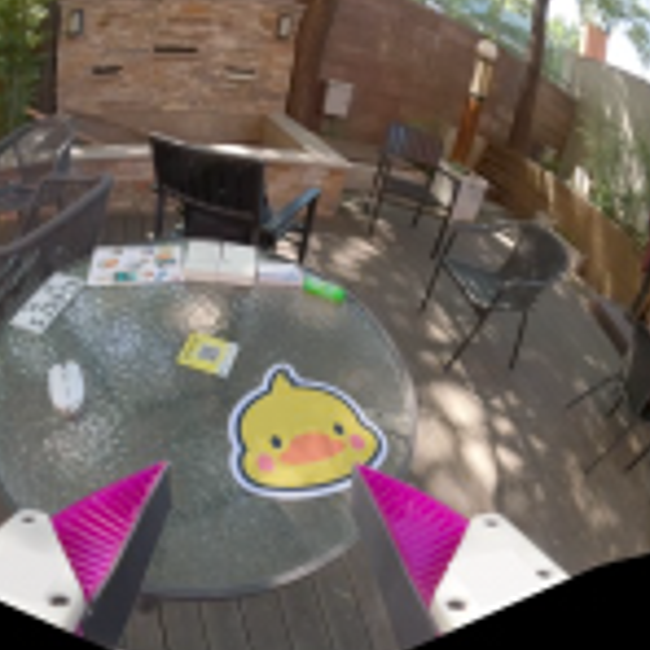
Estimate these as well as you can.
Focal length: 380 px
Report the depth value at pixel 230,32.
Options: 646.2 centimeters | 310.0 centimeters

310.0 centimeters

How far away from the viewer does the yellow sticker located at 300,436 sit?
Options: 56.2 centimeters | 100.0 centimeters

56.2 centimeters

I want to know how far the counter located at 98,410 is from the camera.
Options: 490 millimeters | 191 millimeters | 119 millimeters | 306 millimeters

490 millimeters

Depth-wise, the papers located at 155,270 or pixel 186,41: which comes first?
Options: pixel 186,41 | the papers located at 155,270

the papers located at 155,270

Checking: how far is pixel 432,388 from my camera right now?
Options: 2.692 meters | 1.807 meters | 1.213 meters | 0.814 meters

1.807 meters

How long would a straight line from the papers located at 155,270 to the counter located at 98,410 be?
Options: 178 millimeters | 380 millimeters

380 millimeters

